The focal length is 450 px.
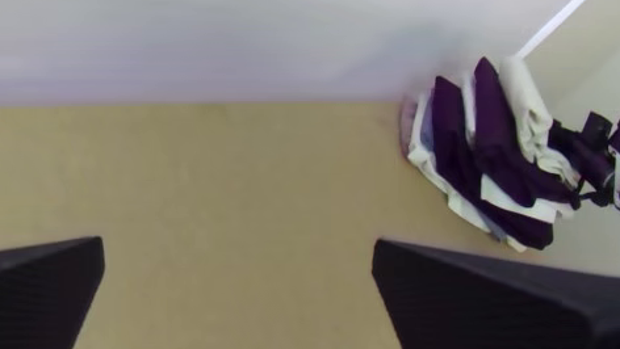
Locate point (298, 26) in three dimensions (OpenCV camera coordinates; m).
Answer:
(-0.013, -0.220, 0.653)

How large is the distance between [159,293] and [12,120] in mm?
252

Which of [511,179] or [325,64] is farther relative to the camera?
[325,64]

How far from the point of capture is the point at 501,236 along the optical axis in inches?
30.35

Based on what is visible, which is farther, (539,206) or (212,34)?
(539,206)

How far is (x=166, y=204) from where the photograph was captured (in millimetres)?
484

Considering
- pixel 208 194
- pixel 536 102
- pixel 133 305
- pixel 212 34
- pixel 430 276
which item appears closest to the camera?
pixel 430 276

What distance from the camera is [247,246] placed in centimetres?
51.3

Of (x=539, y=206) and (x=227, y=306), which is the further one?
(x=539, y=206)

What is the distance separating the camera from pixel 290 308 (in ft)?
1.650

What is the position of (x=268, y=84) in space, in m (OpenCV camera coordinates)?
(-0.069, -0.153, 0.759)

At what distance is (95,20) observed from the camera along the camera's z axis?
1.557 ft

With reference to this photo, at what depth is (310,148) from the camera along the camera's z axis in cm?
64.5

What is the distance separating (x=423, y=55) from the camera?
0.898 m

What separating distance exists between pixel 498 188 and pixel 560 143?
14.8 centimetres

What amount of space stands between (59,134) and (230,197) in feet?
0.699

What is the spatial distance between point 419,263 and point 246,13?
1.822 feet

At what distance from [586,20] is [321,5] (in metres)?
0.944

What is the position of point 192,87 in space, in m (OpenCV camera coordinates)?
(-0.181, -0.135, 0.678)

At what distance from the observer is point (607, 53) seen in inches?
59.72

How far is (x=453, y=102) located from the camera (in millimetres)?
725

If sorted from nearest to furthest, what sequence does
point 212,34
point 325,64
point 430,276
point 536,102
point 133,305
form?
point 430,276 → point 133,305 → point 212,34 → point 536,102 → point 325,64

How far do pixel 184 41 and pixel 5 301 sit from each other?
57.1 centimetres
